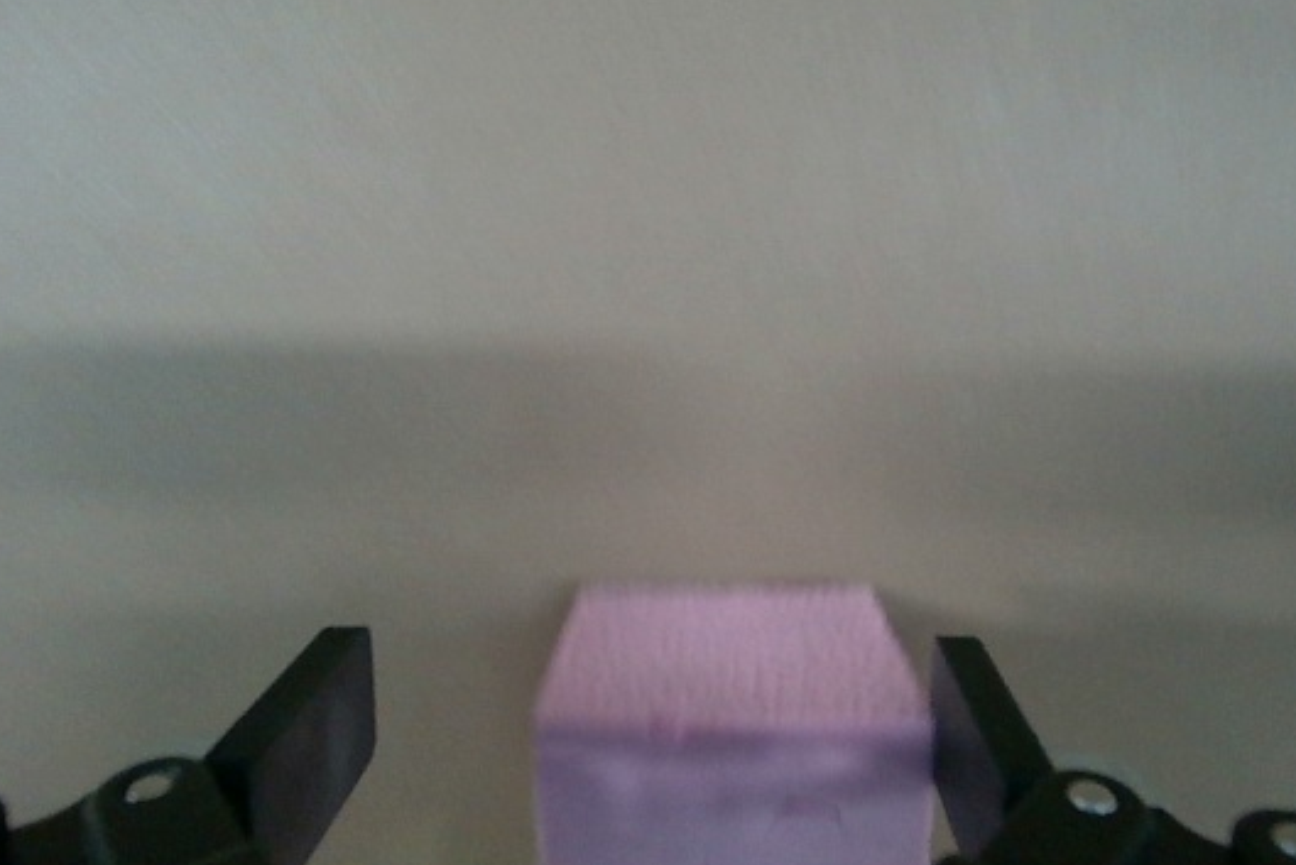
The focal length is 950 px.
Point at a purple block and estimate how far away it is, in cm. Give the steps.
Pixel: (736, 731)
Endpoints: (537, 743), (929, 743)
Span in the image = 929 - 537 = 392 px
Real span ≈ 6.1 cm
Depth = focal length × real span / span in the image = 950 × 6.1 / 392 = 14.8 cm
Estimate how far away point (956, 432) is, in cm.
19.6
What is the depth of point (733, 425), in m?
0.195
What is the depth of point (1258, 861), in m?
0.094
